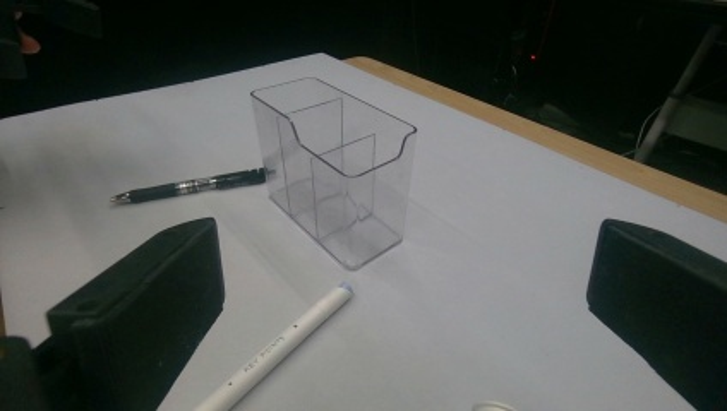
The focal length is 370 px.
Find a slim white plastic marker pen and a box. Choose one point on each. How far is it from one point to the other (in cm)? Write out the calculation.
Slim white plastic marker pen: at (261, 363), depth ~ 21.3 cm
Box: at (348, 151), depth ~ 27.7 cm
Gap in the image plane ~ 13.9 cm
Depth gap = 27.7 - 21.3 = 6.4 cm
Distance = sqrt(gap in the image plane**2 + depth gap**2) = sqrt(13.9**2 + 6.4**2) = 15.3 cm
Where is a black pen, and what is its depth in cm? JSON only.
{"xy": [249, 177], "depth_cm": 36.6}
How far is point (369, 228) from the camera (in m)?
0.268
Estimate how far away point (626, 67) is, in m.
1.547
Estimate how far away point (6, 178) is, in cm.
35.5
